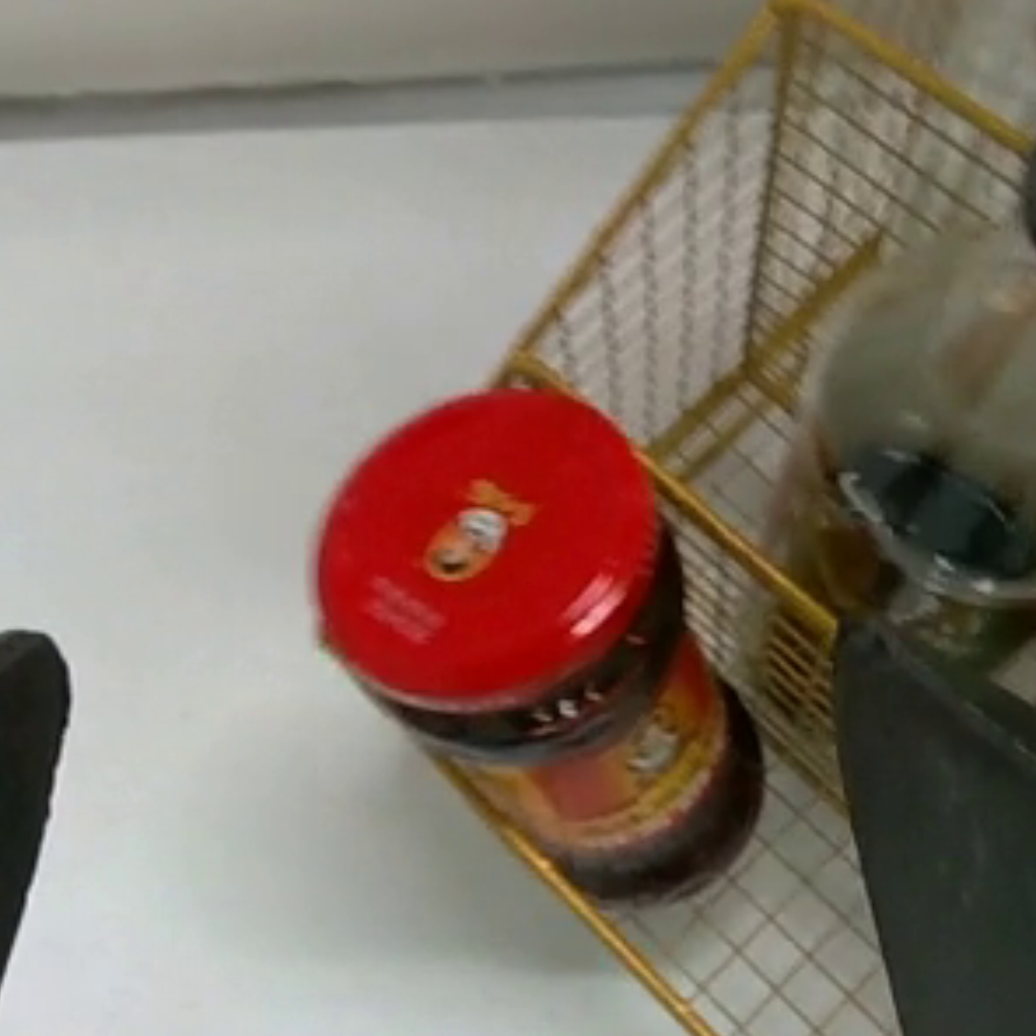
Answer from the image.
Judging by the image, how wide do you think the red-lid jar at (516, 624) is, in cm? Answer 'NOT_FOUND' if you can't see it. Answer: roughly 5.8 cm
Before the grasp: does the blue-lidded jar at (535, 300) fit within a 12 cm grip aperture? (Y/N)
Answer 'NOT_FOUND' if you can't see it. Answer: NOT_FOUND
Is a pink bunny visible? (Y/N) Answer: N
